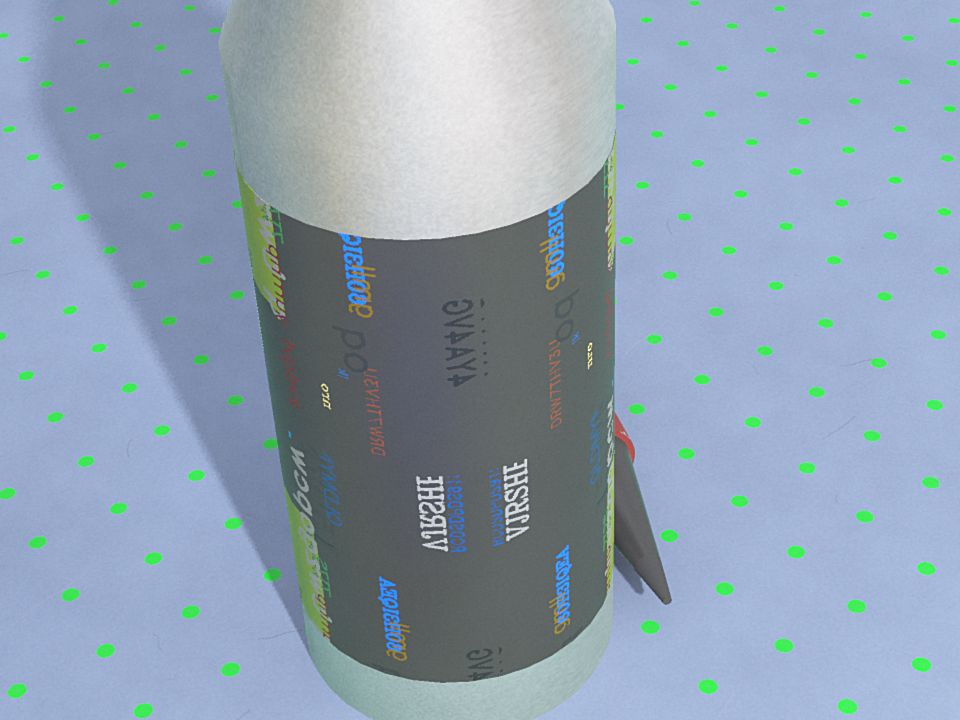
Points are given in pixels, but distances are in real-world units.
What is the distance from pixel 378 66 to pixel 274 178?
0.028 m

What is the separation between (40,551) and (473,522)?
0.121 metres

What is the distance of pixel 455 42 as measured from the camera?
0.825 feet

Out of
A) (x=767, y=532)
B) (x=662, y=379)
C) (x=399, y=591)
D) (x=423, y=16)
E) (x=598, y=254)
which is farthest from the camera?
(x=662, y=379)

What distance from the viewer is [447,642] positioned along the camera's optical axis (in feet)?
1.048

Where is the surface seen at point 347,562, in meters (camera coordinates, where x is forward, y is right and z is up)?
(0.314, -0.023, -0.035)

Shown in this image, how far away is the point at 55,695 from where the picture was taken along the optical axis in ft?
1.140

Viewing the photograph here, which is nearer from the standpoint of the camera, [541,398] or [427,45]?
[427,45]

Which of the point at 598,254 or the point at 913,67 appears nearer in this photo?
the point at 598,254

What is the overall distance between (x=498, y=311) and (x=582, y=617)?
0.080 meters

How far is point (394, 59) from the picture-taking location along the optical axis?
0.825 feet

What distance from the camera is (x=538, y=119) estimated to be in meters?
0.259

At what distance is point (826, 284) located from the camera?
441 millimetres

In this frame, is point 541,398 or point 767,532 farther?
point 767,532

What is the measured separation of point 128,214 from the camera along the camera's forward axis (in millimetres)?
479

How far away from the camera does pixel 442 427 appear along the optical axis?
28.8 centimetres

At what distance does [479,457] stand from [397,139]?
62 millimetres

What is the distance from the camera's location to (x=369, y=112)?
0.832 ft

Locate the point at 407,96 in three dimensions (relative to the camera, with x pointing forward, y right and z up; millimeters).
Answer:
(253, -10, 37)

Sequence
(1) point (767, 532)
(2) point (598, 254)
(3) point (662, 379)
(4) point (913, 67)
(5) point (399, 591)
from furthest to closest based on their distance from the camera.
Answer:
(4) point (913, 67)
(3) point (662, 379)
(1) point (767, 532)
(5) point (399, 591)
(2) point (598, 254)

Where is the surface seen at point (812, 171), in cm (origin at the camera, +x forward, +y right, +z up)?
(48.1, 8.9, 5.1)

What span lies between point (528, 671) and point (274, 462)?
9.4 cm
